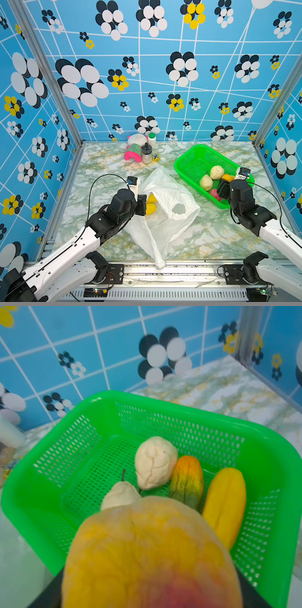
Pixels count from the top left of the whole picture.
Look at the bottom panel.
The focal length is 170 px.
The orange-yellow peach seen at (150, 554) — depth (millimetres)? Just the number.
60
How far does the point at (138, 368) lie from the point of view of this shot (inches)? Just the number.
19.5
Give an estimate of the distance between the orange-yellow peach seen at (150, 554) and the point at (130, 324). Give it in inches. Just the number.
19.4
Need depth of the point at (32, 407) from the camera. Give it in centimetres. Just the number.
48.7
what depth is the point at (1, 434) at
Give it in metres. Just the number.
0.415
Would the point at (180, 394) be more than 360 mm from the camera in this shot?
yep
